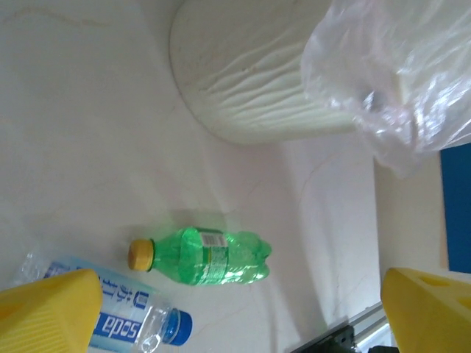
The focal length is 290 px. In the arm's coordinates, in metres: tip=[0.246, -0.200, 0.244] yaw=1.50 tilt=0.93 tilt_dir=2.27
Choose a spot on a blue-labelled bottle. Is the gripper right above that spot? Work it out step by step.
Blue-labelled bottle: pixel (121, 320)
Where the gripper would land: (66, 243)
Gap right in the picture ≈ 0.031 m
Gap up in the picture ≈ -0.059 m
Picture right, in the arm's axes = (cos(yaw), sin(yaw)) = (cos(1.50), sin(1.50)) = (0.071, 0.997)
Picture up, in the arm's axes = (-sin(yaw), cos(yaw)) = (-0.997, 0.071)
Move = gap right × picture right + gap up × picture up = 0.031 × (0.071, 0.997) + (-0.059) × (-0.997, 0.071) = (0.061, 0.027) m
Target = tip + move = (0.246, -0.200) + (0.061, 0.027) = (0.307, -0.173) m
Distance to move = √(0.061² + 0.027²) = 0.067 m
Lined up (within 0.02 m)? 0.067 ≥ 0.02, so no
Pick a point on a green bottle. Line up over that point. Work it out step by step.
Green bottle: pixel (210, 256)
Where the gripper would land: (66, 243)
Gap right in the picture ≈ 0.118 m
Gap up in the picture ≈ -0.016 m
Picture right, in the arm's axes = (cos(yaw), sin(yaw)) = (cos(1.50), sin(1.50)) = (0.071, 0.997)
Picture up, in the arm's axes = (-sin(yaw), cos(yaw)) = (-0.997, 0.071)
Move = gap right × picture right + gap up × picture up = 0.118 × (0.071, 0.997) + (-0.016) × (-0.997, 0.071) = (0.024, 0.117) m
Target = tip + move = (0.246, -0.200) + (0.024, 0.117) = (0.270, -0.083) m
Distance to move = √(0.024² + 0.117²) = 0.119 m
Lined up before the move (within 0.02 m)? 0.119 ≥ 0.02, so no
